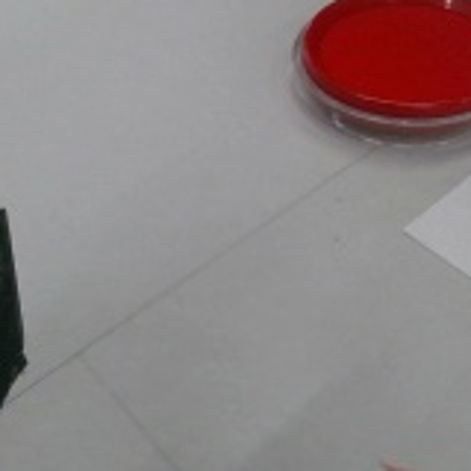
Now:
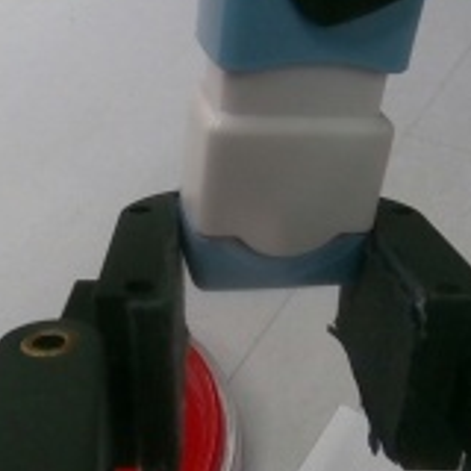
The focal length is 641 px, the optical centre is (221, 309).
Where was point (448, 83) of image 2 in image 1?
out of view
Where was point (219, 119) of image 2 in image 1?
out of view
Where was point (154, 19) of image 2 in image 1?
out of view
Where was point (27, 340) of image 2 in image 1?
on the gripper
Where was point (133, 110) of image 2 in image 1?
out of view
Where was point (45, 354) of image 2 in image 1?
on the gripper
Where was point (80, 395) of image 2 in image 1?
on the gripper
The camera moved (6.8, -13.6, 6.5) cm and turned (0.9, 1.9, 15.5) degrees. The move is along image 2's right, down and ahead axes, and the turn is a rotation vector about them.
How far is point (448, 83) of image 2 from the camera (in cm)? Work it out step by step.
Match in image 1: out of view, so can't triangulate
Estimated depth ≈ 23.3 cm
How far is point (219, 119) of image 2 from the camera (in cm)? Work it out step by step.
Match in image 1: out of view, so can't triangulate
Estimated depth ≈ 9.2 cm
